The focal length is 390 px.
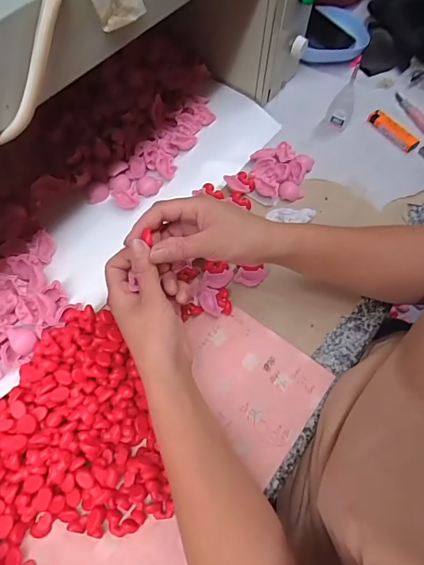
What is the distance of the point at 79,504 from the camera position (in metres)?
0.345

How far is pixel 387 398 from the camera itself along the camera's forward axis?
309mm

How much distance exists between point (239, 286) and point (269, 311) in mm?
44

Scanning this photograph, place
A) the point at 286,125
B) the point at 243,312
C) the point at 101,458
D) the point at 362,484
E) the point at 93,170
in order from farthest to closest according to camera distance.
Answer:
the point at 286,125
the point at 93,170
the point at 243,312
the point at 101,458
the point at 362,484

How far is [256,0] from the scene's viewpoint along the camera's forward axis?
418mm

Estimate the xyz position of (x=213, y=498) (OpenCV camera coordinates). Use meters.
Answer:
(0.001, 0.164, 0.292)

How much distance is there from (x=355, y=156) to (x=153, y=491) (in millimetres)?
488

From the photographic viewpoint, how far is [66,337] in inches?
15.00

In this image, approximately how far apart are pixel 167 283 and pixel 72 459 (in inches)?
7.10

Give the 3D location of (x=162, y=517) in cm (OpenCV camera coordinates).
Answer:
(-4.4, 20.9, 34.3)

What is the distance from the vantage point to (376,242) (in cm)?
39.1

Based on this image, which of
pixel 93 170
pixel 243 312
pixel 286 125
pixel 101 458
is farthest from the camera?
pixel 286 125

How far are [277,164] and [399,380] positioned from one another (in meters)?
0.311

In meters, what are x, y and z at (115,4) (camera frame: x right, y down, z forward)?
(-0.068, -0.197, 0.273)

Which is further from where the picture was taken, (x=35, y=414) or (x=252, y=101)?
(x=252, y=101)

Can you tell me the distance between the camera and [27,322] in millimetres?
403

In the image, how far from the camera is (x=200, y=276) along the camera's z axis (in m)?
0.458

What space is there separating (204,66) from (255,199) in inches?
8.74

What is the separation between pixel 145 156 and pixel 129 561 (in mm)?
430

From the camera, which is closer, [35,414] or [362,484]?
[362,484]

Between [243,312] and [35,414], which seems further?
[243,312]

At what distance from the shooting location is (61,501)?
1.109 feet

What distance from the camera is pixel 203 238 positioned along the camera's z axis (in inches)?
13.74
